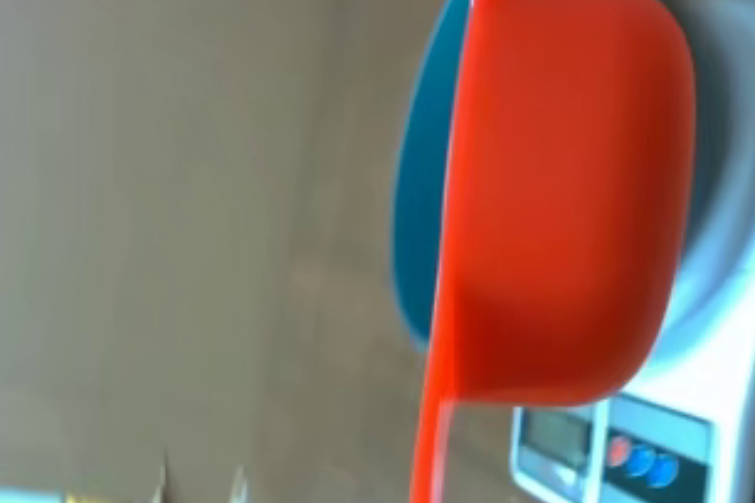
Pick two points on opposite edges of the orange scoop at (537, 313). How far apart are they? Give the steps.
True span ≈ 2.8 cm
Edges: (436, 301), (657, 328)
Apparent span = sqrt((657 - 436)^2 + (328 - 301)^2) = 223 px
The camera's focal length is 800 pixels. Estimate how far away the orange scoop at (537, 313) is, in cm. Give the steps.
Depth = focal length * true span / apparent span = 800 * 2.8 / 223 = 10.0 cm
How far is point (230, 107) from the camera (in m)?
1.005
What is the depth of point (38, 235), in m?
0.947
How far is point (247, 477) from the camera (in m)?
1.078
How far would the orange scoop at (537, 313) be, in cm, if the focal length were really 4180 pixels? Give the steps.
Depth = focal length * true span / apparent span = 4180 * 2.8 / 223 = 52.5 cm
